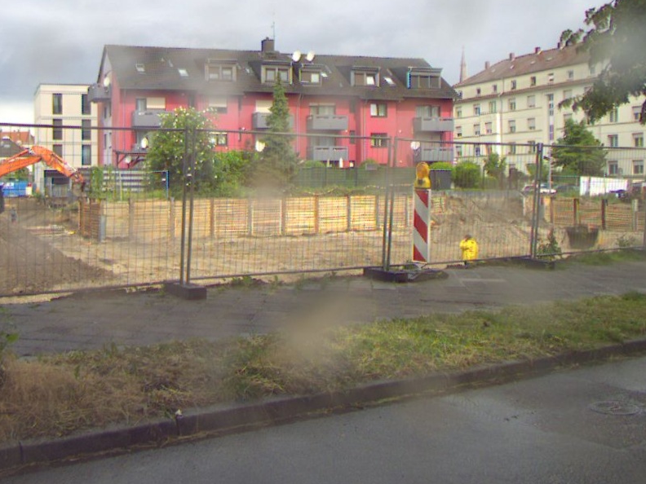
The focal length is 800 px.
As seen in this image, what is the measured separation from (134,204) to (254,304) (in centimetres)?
4060

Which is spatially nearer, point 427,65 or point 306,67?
point 306,67

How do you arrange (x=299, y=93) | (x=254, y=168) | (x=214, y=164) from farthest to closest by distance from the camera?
(x=299, y=93)
(x=254, y=168)
(x=214, y=164)

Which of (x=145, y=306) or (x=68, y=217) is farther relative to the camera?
(x=68, y=217)

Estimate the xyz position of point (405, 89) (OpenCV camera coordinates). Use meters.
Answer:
(7.60, -14.10, 79.47)

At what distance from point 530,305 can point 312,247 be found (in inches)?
1286

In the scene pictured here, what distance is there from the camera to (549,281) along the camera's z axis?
38.2 feet

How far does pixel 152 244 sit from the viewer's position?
40613mm

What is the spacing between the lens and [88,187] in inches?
2171

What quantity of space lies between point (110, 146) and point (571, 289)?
63703mm

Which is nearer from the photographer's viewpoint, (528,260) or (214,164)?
(528,260)

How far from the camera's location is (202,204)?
51.4 metres

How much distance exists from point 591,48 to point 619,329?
592 centimetres

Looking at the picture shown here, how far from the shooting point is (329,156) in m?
77.5

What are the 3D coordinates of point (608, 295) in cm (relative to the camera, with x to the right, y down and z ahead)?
(317, 55, 1023)

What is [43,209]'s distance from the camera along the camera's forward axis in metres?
56.7

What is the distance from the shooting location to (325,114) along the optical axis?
7513 cm

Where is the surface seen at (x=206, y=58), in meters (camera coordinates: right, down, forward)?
(-10.29, -15.80, 70.65)

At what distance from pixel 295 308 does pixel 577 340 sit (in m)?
2.61

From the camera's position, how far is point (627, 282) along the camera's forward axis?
11.3 m

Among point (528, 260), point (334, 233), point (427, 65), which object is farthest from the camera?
point (427, 65)

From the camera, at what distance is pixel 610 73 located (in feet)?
43.5

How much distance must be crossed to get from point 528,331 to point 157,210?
42848 millimetres
